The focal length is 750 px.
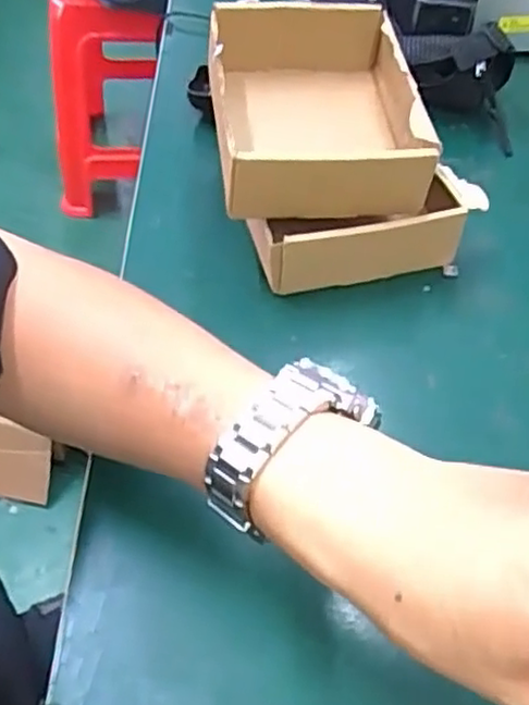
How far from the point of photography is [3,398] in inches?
15.02

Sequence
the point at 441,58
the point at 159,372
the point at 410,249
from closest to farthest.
1. the point at 159,372
2. the point at 410,249
3. the point at 441,58

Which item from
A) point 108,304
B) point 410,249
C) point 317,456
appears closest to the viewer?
point 317,456

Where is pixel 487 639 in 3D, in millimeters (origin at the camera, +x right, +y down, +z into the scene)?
(69, 88, 234)

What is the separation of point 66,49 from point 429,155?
110.2 centimetres

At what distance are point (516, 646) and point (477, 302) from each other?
308mm

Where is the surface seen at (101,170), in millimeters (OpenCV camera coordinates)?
(-327, -367, 1490)

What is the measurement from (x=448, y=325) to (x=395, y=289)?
0.148 feet

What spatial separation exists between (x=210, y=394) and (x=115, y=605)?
0.467ft

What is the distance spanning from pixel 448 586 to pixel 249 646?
0.560ft

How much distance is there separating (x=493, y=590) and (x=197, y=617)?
19.7 centimetres

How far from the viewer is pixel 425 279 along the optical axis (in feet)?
1.69

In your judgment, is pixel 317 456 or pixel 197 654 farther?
pixel 197 654

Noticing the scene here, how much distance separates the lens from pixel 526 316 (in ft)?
1.62

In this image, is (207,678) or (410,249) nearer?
(207,678)

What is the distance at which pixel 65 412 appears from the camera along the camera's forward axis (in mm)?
355

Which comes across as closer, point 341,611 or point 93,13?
point 341,611

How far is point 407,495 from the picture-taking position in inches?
10.54

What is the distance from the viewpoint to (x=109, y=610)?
384 mm

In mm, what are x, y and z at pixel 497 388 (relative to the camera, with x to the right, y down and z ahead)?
(144, 22, 462)

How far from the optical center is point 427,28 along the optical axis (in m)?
0.63

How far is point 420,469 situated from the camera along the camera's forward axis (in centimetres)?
28.0

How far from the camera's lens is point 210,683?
367 mm
